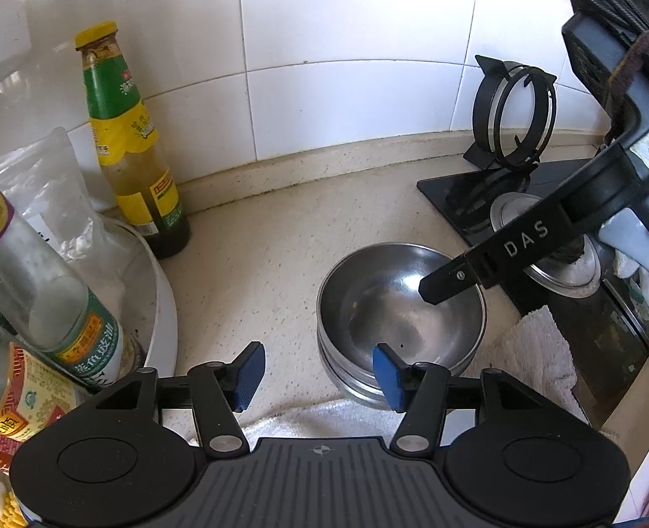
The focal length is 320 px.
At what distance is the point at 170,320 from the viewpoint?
0.827ft

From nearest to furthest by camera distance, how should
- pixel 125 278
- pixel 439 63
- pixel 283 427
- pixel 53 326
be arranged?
pixel 53 326
pixel 283 427
pixel 125 278
pixel 439 63

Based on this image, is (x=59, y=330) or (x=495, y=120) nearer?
(x=59, y=330)

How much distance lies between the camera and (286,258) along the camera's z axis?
0.346 metres

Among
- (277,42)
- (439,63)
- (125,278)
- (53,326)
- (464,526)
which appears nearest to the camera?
(464,526)

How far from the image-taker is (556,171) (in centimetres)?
51.2

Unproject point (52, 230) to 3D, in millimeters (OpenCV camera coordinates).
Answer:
(-211, -29, 178)

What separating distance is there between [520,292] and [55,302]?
42.6cm

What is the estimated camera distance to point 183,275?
32.7 cm

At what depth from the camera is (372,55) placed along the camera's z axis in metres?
0.337

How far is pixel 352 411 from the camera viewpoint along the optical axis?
0.239 metres

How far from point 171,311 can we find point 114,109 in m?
0.189

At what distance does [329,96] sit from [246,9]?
0.516 feet

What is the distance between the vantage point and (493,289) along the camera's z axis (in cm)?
32.5

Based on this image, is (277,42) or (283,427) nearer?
(283,427)

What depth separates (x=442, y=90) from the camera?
41.3 cm

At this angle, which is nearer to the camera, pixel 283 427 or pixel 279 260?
pixel 283 427

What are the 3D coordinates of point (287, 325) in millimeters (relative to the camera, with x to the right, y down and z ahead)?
(-35, 58, 294)

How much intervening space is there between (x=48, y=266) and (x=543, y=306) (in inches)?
17.66

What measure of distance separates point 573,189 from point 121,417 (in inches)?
6.00

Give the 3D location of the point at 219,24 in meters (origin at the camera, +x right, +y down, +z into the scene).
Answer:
(-0.107, -0.249, 0.245)

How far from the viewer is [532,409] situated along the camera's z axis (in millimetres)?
64

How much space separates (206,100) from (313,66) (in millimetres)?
130
